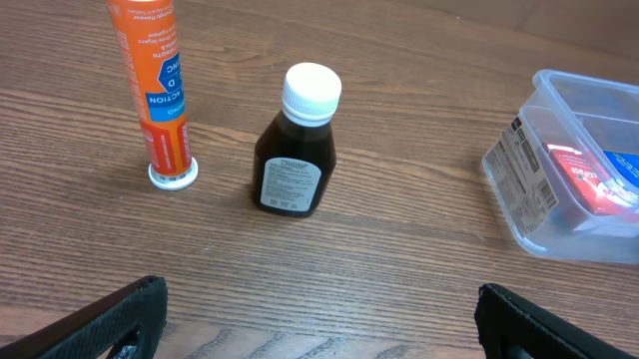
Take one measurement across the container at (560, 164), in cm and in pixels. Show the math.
Physical span ~ 15.3 cm
Edge pixels: (560, 72), (560, 257)
Span in pixels = 257 - 72 = 185 px
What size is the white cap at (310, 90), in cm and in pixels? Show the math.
Physical span ~ 3.3 cm
Edge pixels: (303, 124), (317, 64)
Span in pixels = sqrt((317 - 303)**2 + (124 - 64)**2) = 62 px
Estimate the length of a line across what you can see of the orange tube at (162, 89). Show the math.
Physical span ~ 2.6 cm
Edge pixels: (133, 97), (181, 85)
Span in pixels = sqrt((181 - 133)**2 + (97 - 85)**2) = 49 px
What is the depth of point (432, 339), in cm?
21.1
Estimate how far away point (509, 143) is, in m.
0.28
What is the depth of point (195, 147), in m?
0.26
